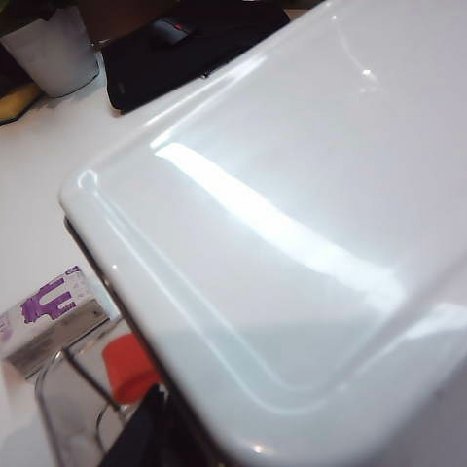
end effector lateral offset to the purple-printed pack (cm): left 11
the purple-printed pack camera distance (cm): 31
